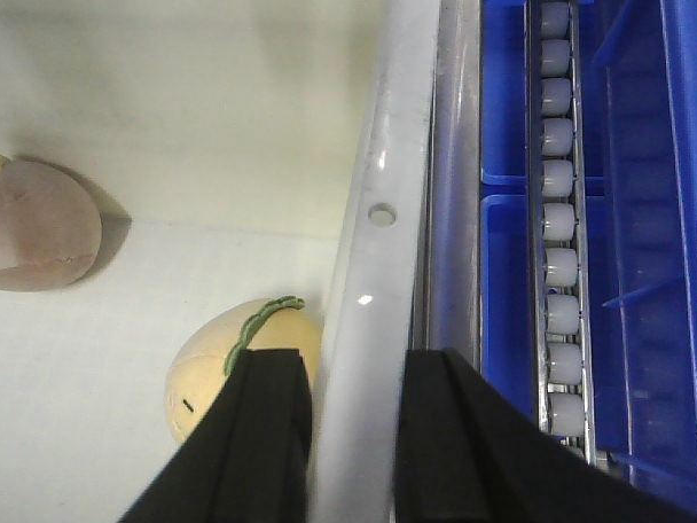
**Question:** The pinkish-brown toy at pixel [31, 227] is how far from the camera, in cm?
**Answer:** 32.4 centimeters

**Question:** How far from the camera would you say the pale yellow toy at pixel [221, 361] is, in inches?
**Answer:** 10.4 inches

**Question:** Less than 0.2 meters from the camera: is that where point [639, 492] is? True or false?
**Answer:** True

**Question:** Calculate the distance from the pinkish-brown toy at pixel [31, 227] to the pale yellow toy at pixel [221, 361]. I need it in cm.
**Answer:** 15.0 centimeters

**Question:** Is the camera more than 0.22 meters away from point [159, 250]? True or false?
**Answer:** True

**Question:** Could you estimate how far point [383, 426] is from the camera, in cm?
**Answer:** 9.7 centimeters

